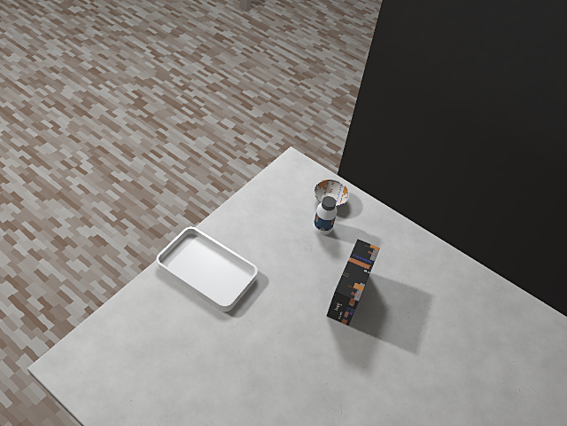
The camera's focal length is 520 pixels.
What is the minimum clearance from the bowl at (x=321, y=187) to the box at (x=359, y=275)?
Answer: roughly 14.0 cm
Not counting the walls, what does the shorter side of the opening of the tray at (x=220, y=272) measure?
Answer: roughly 10.6 cm
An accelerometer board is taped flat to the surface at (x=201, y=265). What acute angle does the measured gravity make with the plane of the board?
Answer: roughly 90 deg
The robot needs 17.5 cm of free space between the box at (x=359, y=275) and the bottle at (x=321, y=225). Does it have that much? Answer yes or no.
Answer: no
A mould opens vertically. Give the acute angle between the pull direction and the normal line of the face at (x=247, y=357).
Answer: roughly 0 deg
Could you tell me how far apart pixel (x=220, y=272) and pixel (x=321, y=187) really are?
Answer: roughly 32.5 cm
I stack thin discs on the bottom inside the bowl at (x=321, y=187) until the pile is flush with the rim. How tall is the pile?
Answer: roughly 2.5 cm
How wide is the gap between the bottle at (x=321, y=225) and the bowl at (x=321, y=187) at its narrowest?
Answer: roughly 1.8 cm
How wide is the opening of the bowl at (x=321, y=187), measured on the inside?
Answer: roughly 7.8 cm
